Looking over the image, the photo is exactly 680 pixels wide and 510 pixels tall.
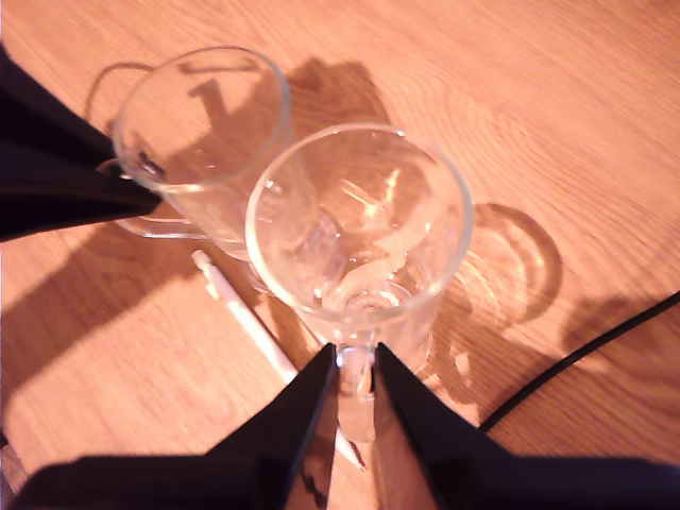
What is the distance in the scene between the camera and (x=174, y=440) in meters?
0.266

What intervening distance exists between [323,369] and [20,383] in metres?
0.272

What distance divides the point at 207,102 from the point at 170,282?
13.2cm

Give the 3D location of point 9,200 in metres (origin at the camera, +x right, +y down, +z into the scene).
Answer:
(-0.115, -0.019, 0.165)

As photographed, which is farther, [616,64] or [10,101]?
[616,64]

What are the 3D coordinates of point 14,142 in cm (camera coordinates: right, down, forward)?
(-11.4, -3.8, 16.6)

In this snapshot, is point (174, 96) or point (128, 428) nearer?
point (174, 96)

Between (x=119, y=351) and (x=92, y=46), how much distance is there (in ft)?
0.722

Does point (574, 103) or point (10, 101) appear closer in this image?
point (10, 101)

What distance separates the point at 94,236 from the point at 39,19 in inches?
7.49

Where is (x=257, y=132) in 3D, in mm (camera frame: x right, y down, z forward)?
(-37, -52, 204)

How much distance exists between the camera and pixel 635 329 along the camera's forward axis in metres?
0.230

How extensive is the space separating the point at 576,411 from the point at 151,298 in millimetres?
237

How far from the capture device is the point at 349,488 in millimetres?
241

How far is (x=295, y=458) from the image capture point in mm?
78

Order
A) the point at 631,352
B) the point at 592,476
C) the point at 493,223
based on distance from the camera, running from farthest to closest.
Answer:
the point at 493,223 → the point at 631,352 → the point at 592,476

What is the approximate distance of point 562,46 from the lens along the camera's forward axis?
0.887 feet

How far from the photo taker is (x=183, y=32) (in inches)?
13.06

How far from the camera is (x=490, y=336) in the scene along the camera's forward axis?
9.56 inches

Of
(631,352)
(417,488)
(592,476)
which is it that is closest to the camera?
(592,476)

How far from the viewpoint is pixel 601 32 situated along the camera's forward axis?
0.267 m

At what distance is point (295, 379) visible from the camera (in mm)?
107

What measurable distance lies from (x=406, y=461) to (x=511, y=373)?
0.544 feet
